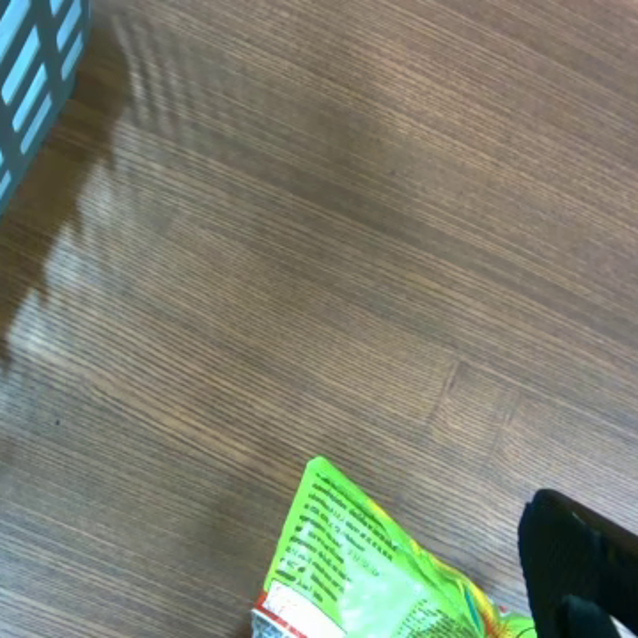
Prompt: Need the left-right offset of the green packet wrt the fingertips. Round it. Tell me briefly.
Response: Close to 5cm to the right.

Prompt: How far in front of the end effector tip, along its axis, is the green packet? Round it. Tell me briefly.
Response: 10cm more.

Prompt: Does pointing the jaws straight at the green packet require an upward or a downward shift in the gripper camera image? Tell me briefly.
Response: It's down.

